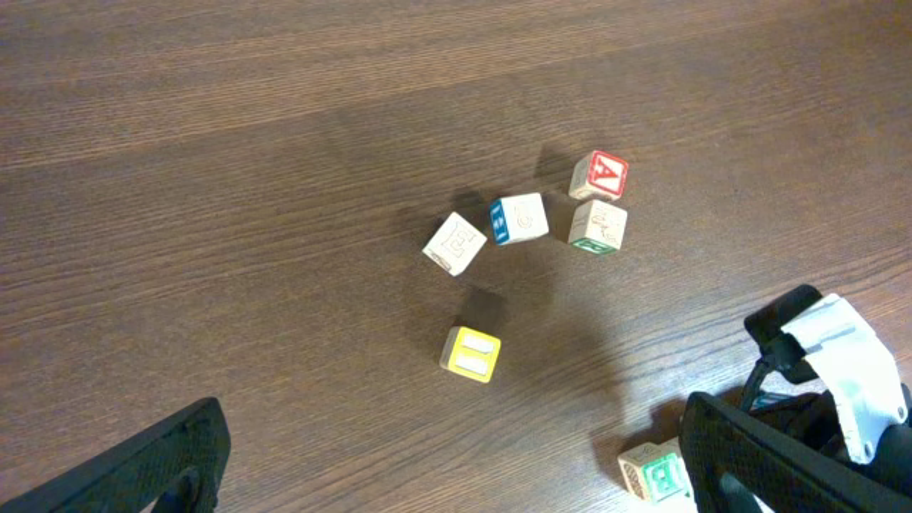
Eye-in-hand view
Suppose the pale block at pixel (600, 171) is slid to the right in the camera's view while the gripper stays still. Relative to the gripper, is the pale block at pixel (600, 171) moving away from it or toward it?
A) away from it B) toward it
A
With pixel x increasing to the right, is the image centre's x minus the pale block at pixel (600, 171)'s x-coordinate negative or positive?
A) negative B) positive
A
